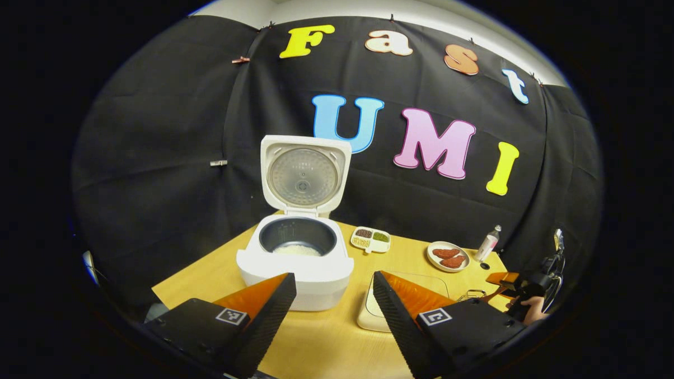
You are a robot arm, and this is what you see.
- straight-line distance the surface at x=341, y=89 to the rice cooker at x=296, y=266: 819mm
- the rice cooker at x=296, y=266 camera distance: 277mm
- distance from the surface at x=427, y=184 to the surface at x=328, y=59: 851mm
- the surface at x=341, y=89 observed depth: 718mm
